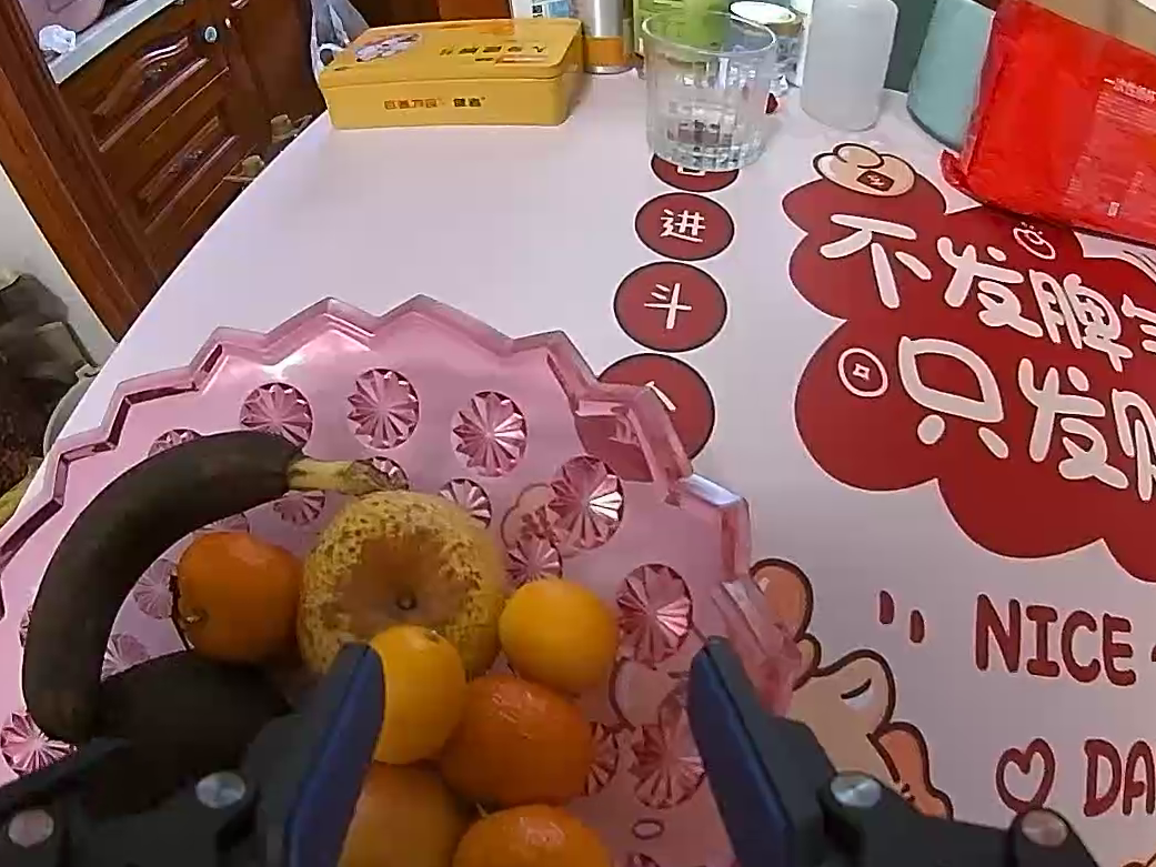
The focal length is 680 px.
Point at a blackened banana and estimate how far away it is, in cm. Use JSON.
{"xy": [112, 572], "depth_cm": 19.5}
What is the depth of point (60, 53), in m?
0.74
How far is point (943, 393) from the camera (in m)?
0.28
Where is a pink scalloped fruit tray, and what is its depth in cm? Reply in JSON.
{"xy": [534, 427], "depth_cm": 22.7}
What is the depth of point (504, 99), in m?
0.41
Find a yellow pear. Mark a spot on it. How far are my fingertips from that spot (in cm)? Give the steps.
Where the fingertips would meet: pixel (541, 667), depth ≈ 12.9 cm
Yellow pear: pixel (412, 572), depth ≈ 18.9 cm
Forward = object depth - fingertip depth = 18.9 - 12.9 = 6.0 cm
Right of the fingertips ≈ -3.6 cm
Down from the fingertips ≈ -1.1 cm
Total distance = √(forward² + right² + down²) = √(6.0² + (-3.6)² + (-1.1)²) = 7.1 cm
